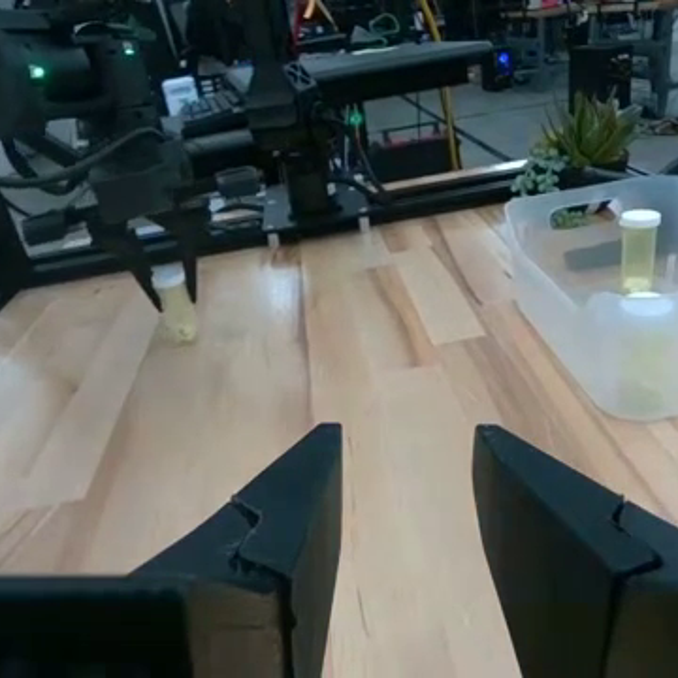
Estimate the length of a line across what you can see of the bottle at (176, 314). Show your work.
Physical span ≈ 6.9 cm
Endpoints: (168, 263), (182, 343)
Span in the image = √((182 − 168)² + (343 − 263)²) = 81 px
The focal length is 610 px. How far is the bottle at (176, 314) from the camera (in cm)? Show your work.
Distance = focal length × physical span / span in the image = 610 × 6.9 / 81 = 52.0 cm
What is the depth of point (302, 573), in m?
0.066
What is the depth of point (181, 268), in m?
0.510
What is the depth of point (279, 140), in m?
0.661
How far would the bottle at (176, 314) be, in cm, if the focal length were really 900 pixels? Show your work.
Distance = focal length × physical span / span in the image = 900 × 6.9 / 81 = 76.7 cm
